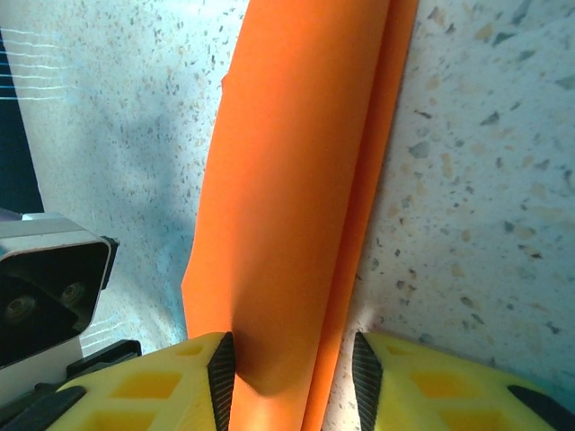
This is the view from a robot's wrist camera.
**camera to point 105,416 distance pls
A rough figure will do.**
6 centimeters

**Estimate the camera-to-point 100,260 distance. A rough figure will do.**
13 centimeters

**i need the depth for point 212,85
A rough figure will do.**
13 centimeters

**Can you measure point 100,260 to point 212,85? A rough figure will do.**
8 centimeters

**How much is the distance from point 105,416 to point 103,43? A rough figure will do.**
21 centimeters

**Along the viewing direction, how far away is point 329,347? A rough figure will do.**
10 centimeters

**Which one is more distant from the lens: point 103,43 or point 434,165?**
point 103,43

